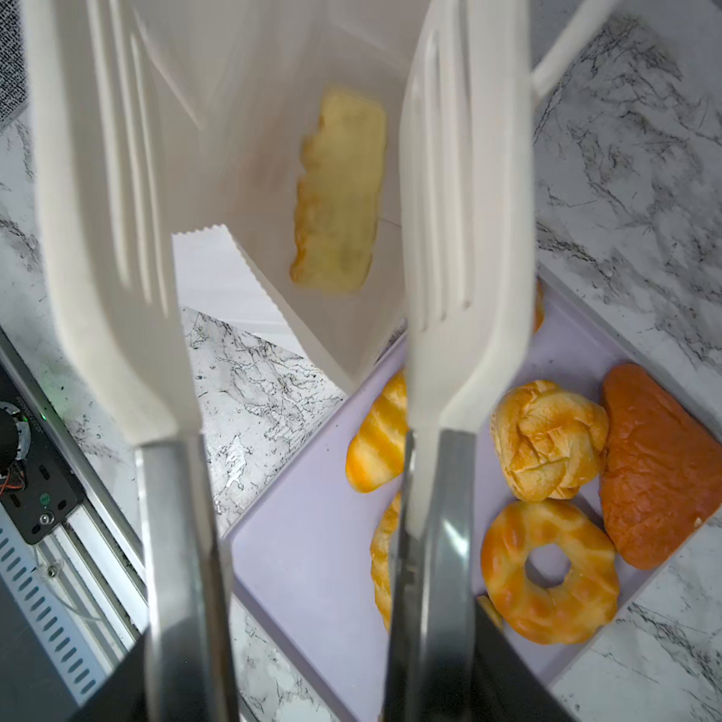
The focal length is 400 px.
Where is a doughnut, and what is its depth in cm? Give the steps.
Position in the image: (556, 615)
Edges: (483, 574), (614, 569)
Span in the image = √((614 − 483)² + (574 − 569)²) = 131 px
True span ≈ 9.8 cm
Depth = focal length × true span / span in the image = 400 × 9.8 / 131 = 29.9 cm
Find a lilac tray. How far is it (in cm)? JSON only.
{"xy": [299, 539], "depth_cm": 36.7}
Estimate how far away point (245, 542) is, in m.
0.374
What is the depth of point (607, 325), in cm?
35.1
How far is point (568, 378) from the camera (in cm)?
34.9
